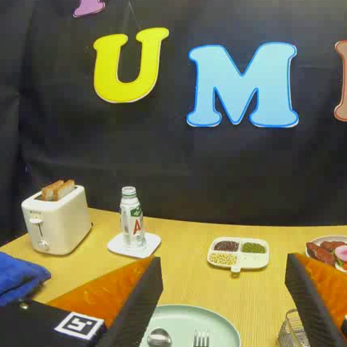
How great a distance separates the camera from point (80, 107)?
102.9 centimetres

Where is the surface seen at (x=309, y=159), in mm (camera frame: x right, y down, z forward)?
(430, -49, 770)

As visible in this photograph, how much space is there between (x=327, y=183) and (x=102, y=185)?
0.84m

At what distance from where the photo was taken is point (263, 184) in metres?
0.83

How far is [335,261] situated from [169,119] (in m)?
0.72

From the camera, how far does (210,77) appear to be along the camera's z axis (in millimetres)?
824

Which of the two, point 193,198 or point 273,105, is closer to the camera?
point 273,105

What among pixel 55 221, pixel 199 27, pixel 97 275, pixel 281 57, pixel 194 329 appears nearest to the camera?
pixel 194 329

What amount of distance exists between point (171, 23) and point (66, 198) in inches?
30.66

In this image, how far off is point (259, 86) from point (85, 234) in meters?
0.77

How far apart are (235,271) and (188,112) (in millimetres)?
589

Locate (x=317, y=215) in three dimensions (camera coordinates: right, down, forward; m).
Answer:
(0.480, 0.174, 0.796)

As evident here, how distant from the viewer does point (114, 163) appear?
101.3 centimetres

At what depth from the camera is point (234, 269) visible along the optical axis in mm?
575

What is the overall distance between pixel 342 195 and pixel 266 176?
0.906ft

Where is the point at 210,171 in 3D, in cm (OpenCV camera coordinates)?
(12.4, -0.6, 88.5)

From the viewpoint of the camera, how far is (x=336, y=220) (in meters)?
0.78

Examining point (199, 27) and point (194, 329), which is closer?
point (194, 329)

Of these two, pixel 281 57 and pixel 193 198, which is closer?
pixel 281 57

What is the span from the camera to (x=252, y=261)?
610mm

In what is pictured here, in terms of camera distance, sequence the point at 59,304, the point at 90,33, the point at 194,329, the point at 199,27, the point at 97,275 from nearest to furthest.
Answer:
the point at 59,304
the point at 194,329
the point at 97,275
the point at 199,27
the point at 90,33

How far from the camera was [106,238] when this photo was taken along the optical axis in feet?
2.62

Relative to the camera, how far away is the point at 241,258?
633mm
